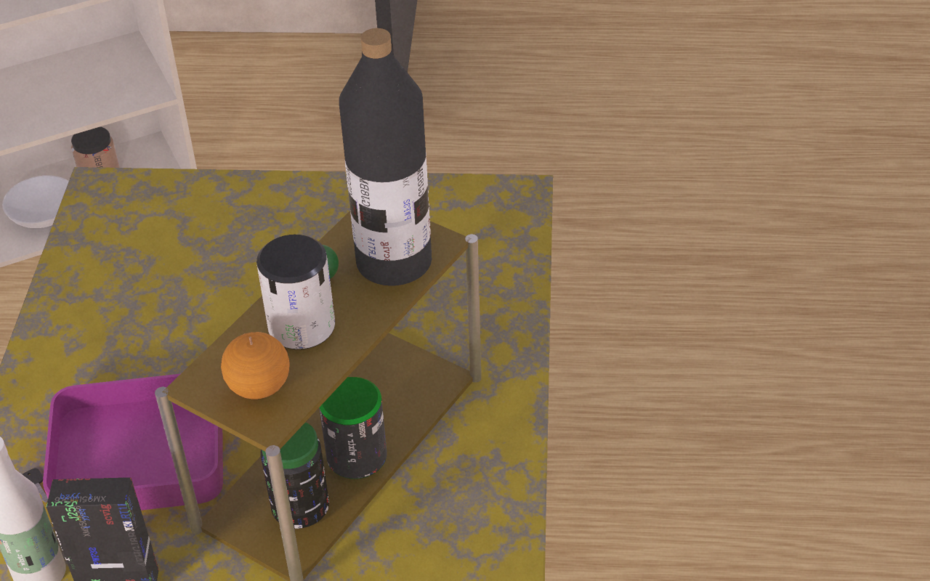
Q1. what depth is the tray at (130, 441) at
(Unit: m)
A1. From the viewpoint of this photo, the tray at (130, 441) is 1.84 metres away.

Q2. I need to know: is the jar at (301, 478) over 3.5 metres from the camera? (yes/no)
A2. No.

Q3. How far is the can at (354, 428) away from the jar at (301, 478), in m?
A3. The straight-line distance between the can at (354, 428) and the jar at (301, 478) is 0.09 metres.

Q4. What's the z-distance of the can at (354, 428) from the camera, in m?
A4. The can at (354, 428) lies at roughly 1.71 metres from the camera.

Q5. Looking at this photo, would you say the surface at (333, 96) is nearer to the camera than the surface at (116, 538)? (yes/no)
A5. No.

